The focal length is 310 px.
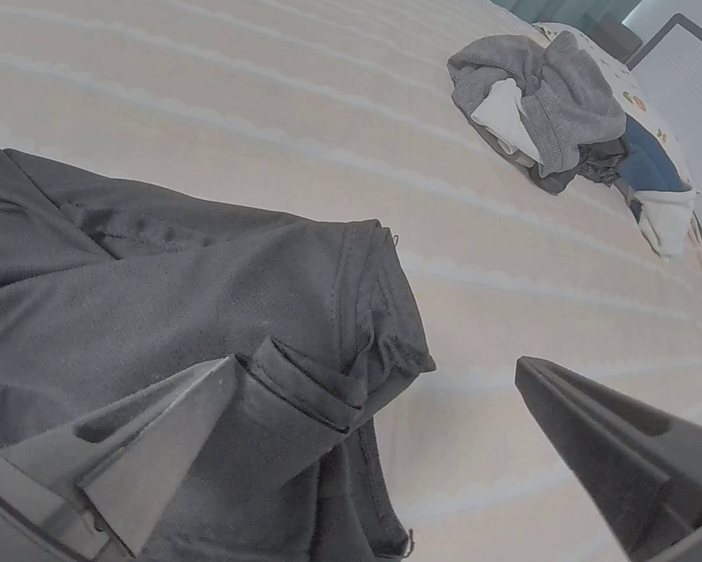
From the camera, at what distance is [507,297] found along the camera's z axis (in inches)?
9.08

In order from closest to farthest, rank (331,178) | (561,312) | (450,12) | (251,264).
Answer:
1. (251,264)
2. (331,178)
3. (561,312)
4. (450,12)

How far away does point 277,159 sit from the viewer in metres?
0.20

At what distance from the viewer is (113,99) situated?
17.1cm

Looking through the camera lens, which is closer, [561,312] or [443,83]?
[561,312]

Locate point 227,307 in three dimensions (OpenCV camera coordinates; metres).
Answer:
(-0.051, 0.012, 0.124)

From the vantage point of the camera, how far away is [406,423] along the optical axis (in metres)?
0.17

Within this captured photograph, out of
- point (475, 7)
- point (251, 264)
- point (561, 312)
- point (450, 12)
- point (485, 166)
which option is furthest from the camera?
point (475, 7)

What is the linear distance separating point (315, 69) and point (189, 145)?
0.15 meters

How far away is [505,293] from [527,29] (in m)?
1.06

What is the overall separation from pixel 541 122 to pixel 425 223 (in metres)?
0.18

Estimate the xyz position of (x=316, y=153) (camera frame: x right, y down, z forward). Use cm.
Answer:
(-2.7, -9.4, 21.6)

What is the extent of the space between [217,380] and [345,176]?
16.8cm

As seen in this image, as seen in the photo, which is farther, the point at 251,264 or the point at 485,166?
the point at 485,166

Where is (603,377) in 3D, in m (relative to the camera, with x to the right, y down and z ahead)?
(0.234, 0.104, 0.238)

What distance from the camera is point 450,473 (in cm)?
17.0

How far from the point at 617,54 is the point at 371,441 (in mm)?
1609

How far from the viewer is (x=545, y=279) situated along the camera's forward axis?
25.4 cm

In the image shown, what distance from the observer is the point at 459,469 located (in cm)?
17.2

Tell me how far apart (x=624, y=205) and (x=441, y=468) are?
0.53 m

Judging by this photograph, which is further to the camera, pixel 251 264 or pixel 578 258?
pixel 578 258

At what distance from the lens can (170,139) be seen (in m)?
0.18

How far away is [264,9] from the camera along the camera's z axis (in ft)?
0.87
